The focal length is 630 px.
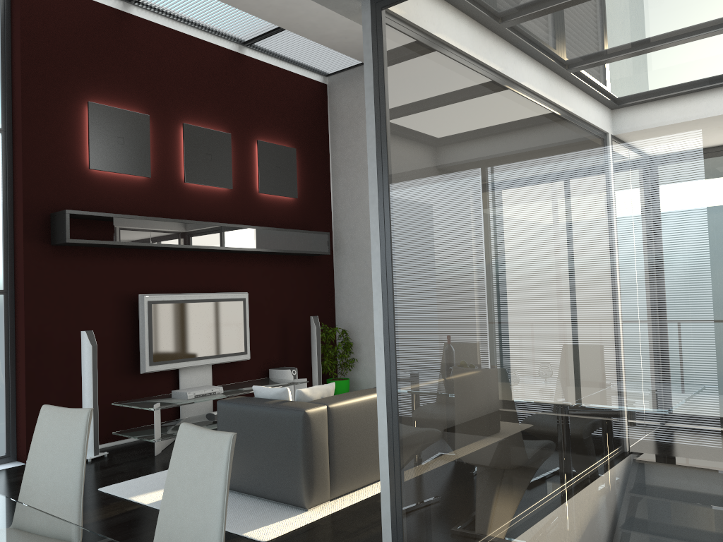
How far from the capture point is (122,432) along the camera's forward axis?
614 cm

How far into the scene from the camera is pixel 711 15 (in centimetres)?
194

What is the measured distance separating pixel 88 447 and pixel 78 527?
432 centimetres

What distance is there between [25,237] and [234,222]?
2461 mm

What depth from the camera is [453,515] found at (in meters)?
2.50

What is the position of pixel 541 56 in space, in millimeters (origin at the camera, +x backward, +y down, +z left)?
(-2290, -786, -660)

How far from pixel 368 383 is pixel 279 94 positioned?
13.4ft

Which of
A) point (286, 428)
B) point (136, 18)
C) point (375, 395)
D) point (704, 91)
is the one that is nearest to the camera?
point (704, 91)

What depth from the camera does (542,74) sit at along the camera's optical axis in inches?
90.1

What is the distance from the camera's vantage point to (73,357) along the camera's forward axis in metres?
5.99

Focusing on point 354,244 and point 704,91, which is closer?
point 704,91

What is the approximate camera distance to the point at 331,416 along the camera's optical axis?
4250mm

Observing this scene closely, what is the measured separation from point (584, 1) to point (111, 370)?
5.60 metres

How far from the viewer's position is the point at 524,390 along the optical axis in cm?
232

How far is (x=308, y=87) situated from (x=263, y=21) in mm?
1602

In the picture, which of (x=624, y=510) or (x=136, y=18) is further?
(x=136, y=18)

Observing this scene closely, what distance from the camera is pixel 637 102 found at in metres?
2.08

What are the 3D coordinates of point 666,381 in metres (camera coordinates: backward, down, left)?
(-2.02, 0.36, -0.98)

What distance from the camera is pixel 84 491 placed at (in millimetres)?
4696

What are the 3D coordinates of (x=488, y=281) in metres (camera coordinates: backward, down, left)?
(-2.42, 0.04, -0.49)

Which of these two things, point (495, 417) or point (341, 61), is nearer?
point (495, 417)

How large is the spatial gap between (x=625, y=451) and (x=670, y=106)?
3.74ft

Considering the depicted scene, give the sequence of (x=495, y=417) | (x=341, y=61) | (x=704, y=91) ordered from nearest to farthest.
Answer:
(x=704, y=91)
(x=495, y=417)
(x=341, y=61)
